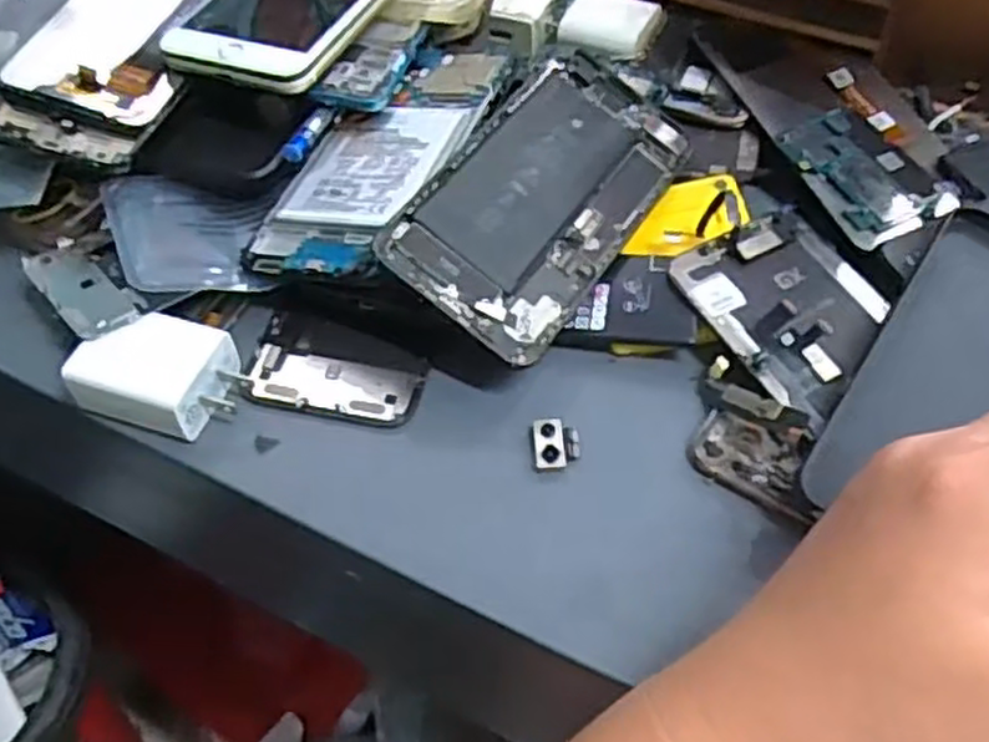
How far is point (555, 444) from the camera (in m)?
0.338
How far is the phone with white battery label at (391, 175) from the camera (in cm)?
39.3
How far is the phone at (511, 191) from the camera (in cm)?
37.6
